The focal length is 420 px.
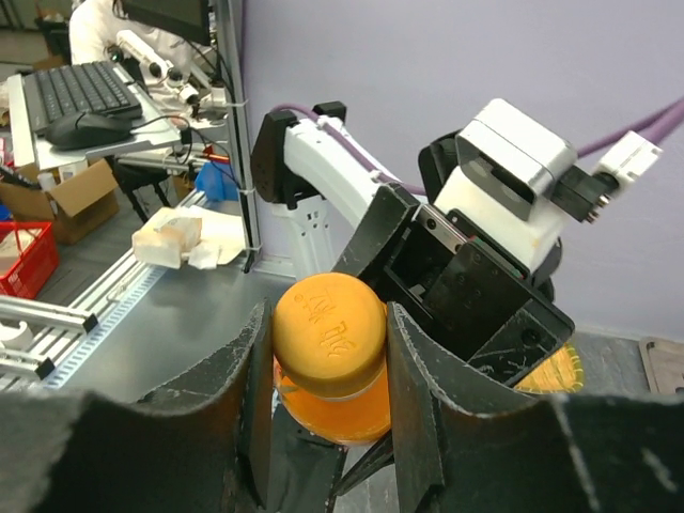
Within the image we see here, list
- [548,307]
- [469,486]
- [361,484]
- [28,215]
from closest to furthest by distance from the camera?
[469,486] → [548,307] → [361,484] → [28,215]

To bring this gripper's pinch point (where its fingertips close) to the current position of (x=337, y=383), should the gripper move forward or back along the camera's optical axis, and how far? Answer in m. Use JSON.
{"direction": "back", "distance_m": 0.022}

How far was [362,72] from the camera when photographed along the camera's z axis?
2.234 feet

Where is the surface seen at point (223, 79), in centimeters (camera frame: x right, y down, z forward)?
(-19.7, -30.1, 70.5)

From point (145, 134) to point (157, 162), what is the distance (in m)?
0.848

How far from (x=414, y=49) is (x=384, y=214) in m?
0.535

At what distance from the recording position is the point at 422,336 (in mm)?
113

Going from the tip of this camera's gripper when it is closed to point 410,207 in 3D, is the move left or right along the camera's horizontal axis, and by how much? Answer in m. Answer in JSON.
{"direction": "right", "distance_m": 0.036}

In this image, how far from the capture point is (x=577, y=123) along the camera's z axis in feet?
2.131

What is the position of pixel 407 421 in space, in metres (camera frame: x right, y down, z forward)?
(0.015, 0.036, 0.093)

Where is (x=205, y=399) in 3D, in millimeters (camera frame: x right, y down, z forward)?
(-23, 25, 73)

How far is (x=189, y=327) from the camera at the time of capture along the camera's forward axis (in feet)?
2.565

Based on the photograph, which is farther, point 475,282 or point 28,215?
point 28,215

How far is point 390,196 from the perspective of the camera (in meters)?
0.207

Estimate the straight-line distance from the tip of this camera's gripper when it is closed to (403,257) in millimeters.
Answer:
84

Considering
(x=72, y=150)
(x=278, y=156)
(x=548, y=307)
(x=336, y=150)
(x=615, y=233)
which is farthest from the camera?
(x=615, y=233)

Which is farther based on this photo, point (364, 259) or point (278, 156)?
point (278, 156)

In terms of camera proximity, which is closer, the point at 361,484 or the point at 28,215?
the point at 361,484

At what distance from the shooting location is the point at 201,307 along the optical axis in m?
0.824

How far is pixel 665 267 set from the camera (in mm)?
755

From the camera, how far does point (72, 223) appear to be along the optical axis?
2.226 meters

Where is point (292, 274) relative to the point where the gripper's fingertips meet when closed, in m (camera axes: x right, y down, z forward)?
(-0.100, 0.015, 0.752)

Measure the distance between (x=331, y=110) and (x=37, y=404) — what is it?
0.459 m

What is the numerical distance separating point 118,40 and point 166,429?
1472 mm

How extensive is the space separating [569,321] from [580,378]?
23.57 inches

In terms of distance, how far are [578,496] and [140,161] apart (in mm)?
1537

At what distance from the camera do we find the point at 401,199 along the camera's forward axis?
0.668 ft
